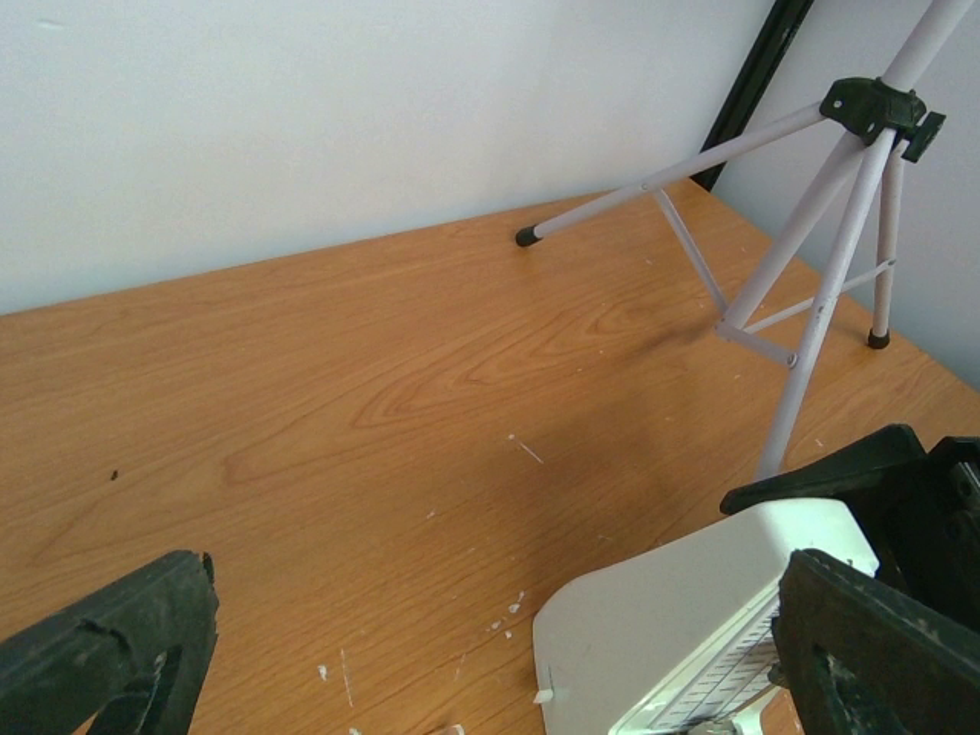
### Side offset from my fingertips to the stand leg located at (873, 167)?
23.7 cm right

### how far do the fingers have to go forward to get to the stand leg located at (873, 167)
31.8 cm

